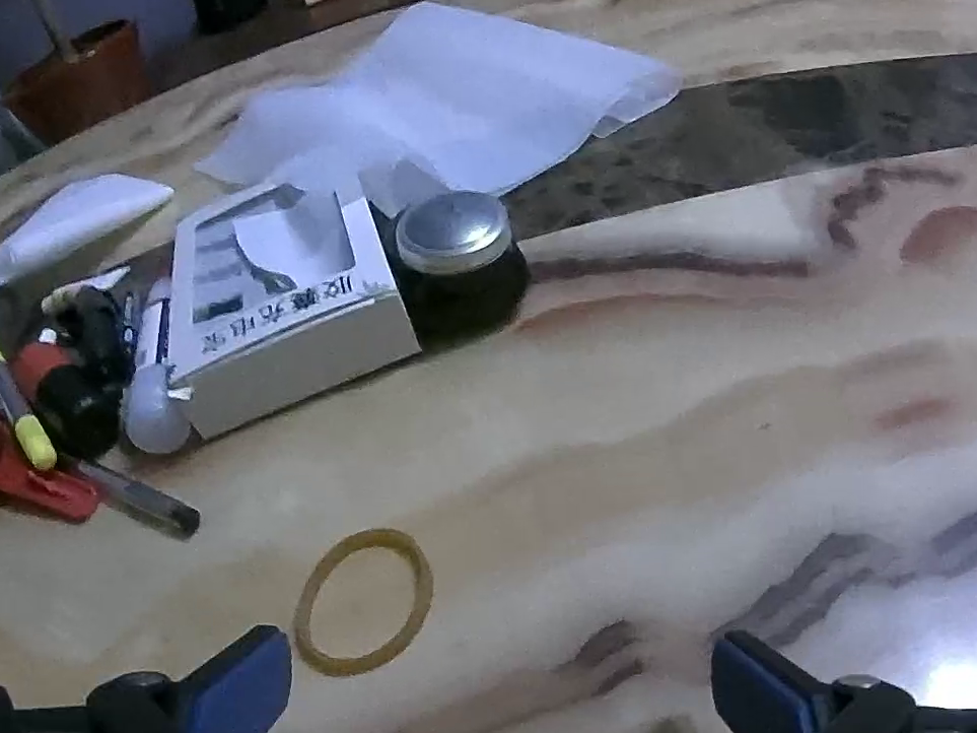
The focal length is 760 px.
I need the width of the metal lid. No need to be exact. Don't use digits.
four centimetres
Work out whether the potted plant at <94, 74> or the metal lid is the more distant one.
the potted plant
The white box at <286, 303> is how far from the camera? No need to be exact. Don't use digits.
twenty-five centimetres
